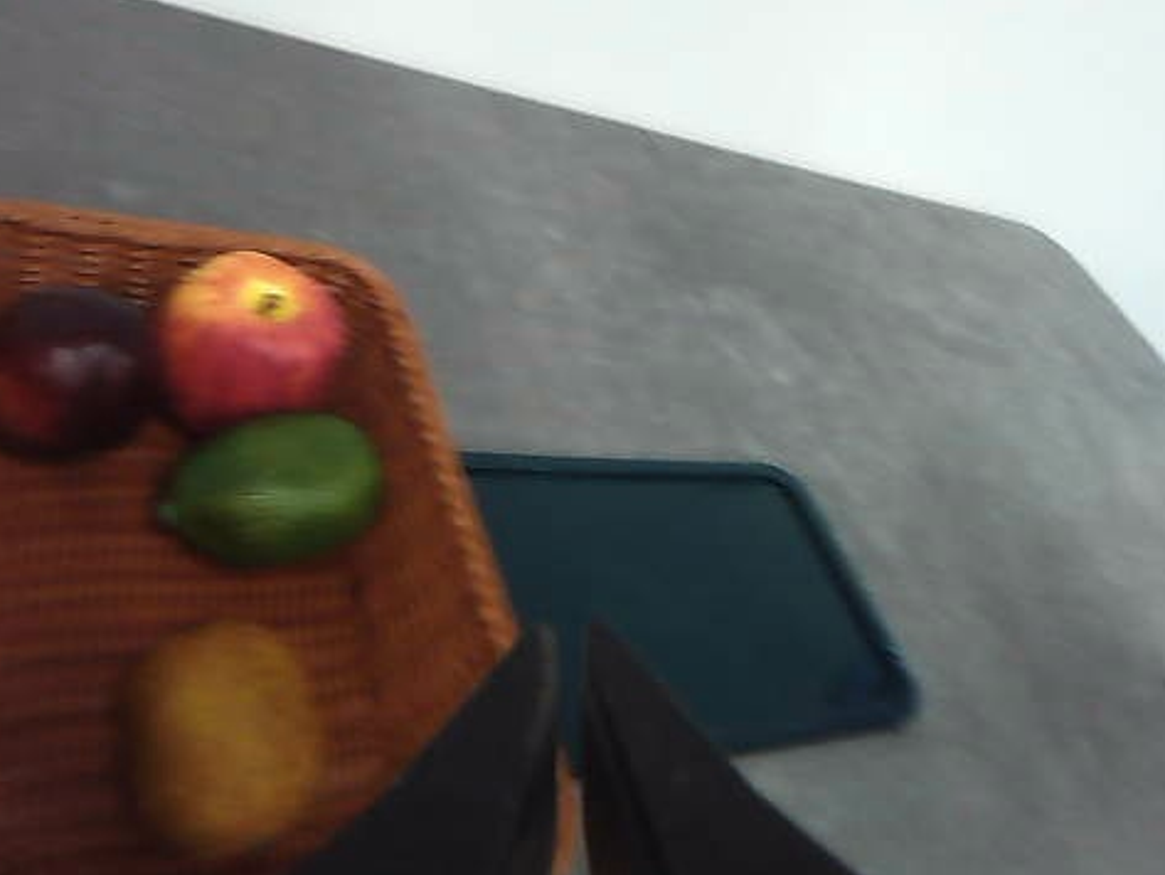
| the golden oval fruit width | 5.6 cm |
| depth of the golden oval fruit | 32.7 cm |
